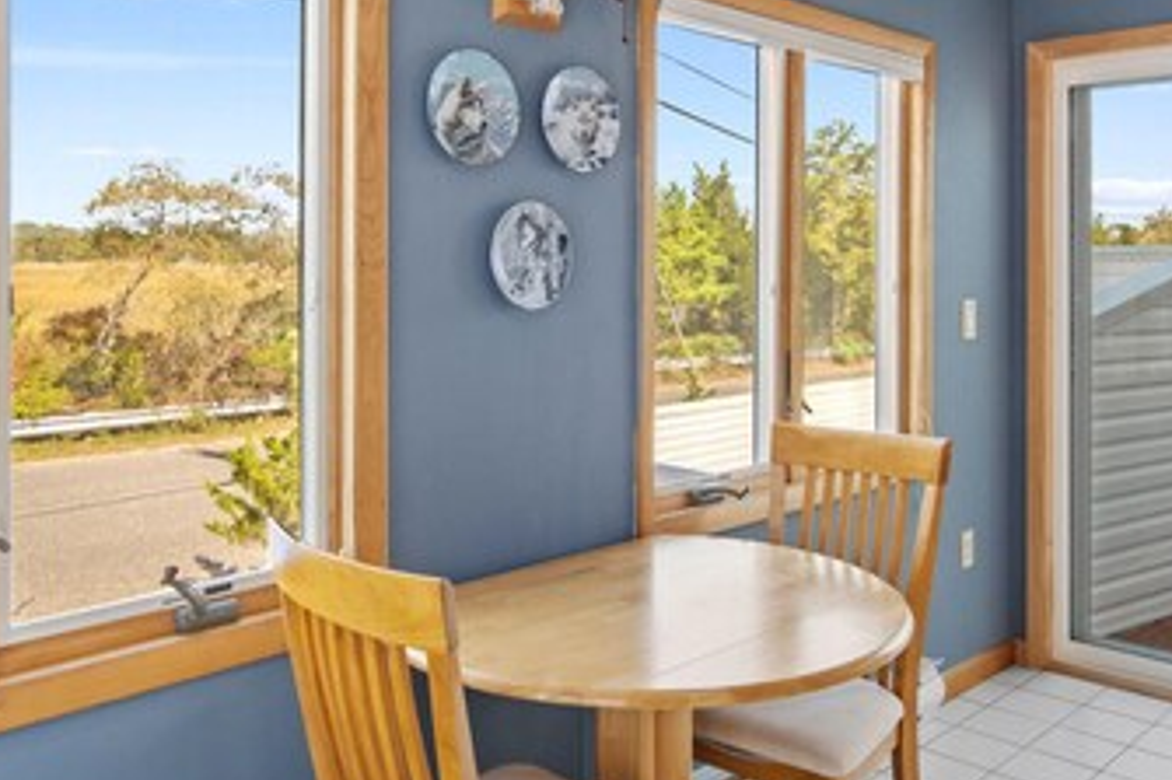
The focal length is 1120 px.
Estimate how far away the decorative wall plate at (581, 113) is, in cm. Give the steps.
Endpoints: (581, 65), (581, 174)
Real size ~ 23.8 cm
Apparent size = 174 - 65 = 109 px
Distance from the camera = focal length * real size / apparent size = 1120 * 23.8 / 109 = 244.6 cm
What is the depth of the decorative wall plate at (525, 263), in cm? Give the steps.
Endpoints: (531, 199), (531, 313)
Real size ~ 24.1 cm
Apparent size = 313 - 199 = 114 px
Distance from the camera = focal length * real size / apparent size = 1120 * 24.1 / 114 = 236.8 cm
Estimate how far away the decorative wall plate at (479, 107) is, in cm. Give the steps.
Endpoints: (474, 47), (474, 166)
Real size ~ 23.9 cm
Apparent size = 166 - 47 = 119 px
Distance from the camera = focal length * real size / apparent size = 1120 * 23.9 / 119 = 224.9 cm
